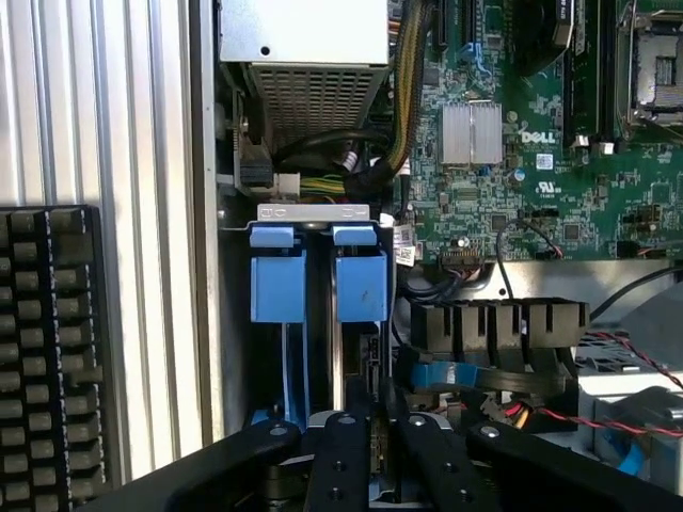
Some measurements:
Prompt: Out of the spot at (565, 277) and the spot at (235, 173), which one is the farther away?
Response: spot at (565, 277)

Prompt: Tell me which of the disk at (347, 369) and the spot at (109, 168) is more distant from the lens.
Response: spot at (109, 168)

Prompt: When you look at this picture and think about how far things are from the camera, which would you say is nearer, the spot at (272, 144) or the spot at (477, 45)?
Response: spot at (272, 144)

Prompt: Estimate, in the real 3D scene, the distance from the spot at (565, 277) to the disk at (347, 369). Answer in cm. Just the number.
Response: 23.8

